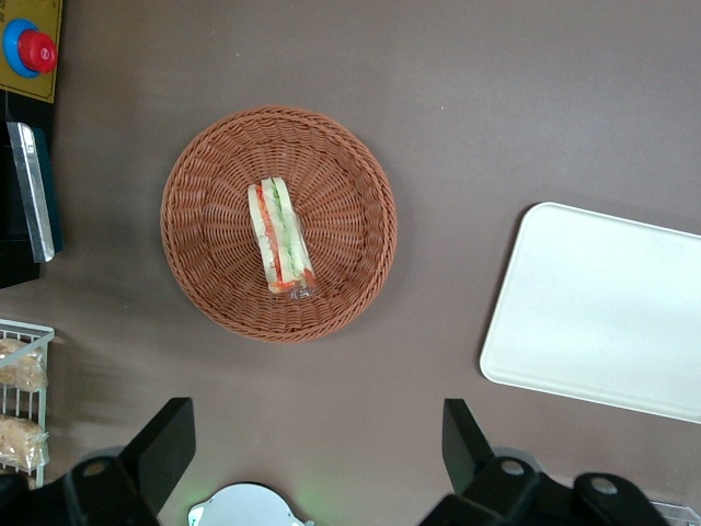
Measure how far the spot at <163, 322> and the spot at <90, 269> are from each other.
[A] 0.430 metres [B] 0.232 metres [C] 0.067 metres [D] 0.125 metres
[D] 0.125 metres
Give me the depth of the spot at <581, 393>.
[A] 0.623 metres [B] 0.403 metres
[A] 0.623 metres
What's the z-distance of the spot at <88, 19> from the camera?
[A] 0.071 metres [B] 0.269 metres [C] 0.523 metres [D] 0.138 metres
[C] 0.523 metres
